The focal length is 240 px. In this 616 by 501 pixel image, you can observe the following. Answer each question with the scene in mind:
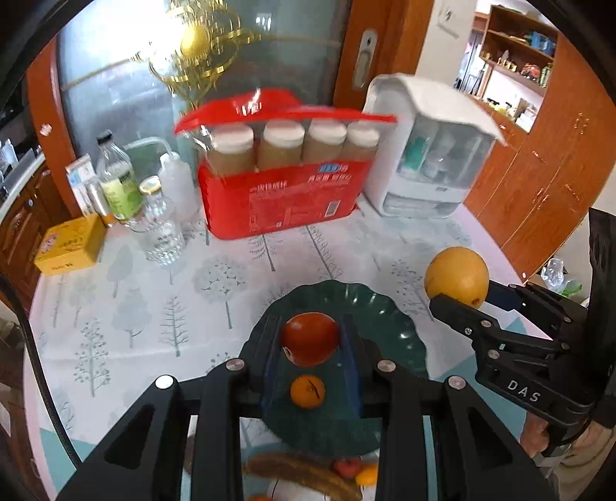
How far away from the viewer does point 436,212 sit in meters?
0.519

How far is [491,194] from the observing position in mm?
1439

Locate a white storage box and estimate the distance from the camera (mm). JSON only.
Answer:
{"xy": [427, 153], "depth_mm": 387}

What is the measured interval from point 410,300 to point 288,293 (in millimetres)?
207

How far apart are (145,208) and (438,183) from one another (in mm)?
581

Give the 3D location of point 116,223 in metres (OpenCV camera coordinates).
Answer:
(-0.413, -0.082, 0.386)

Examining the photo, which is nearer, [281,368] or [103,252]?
[281,368]

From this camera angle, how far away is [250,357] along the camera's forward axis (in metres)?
0.084

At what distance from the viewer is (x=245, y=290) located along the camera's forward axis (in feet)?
1.133

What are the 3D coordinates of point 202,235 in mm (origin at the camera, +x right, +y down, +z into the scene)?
(-189, -46, 399)

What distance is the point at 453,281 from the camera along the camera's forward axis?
140 millimetres

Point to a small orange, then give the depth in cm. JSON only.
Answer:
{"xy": [307, 391], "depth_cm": 23.4}

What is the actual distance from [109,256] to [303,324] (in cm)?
44.1

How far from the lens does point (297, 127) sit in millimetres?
284

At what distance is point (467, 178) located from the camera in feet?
1.389

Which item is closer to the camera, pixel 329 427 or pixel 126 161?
pixel 329 427

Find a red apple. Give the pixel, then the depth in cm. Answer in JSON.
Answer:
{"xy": [310, 339], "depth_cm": 10.9}

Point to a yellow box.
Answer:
(71, 244)

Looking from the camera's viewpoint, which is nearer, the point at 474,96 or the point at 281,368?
the point at 281,368

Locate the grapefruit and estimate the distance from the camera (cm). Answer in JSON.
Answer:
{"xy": [456, 275], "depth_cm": 13.9}

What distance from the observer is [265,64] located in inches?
13.53

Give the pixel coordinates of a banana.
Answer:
(304, 472)

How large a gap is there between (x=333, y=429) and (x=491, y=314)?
1.265 feet
